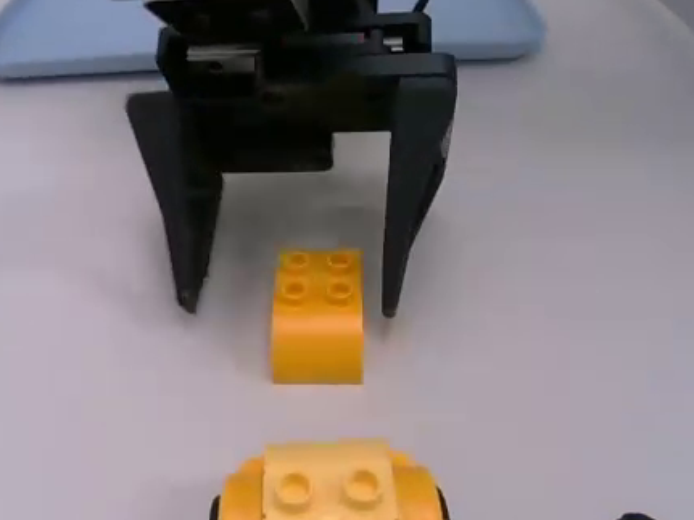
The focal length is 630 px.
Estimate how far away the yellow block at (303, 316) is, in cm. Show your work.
Actual size: about 3.0 cm
Edges: (272, 316), (361, 316)
Size in pixels = 361 - 272 = 89 px
Depth = focal length * actual size / size in pixels = 630 * 3.0 / 89 = 21.2 cm
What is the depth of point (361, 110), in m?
0.235
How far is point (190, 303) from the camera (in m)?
0.237
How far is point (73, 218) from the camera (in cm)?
30.1
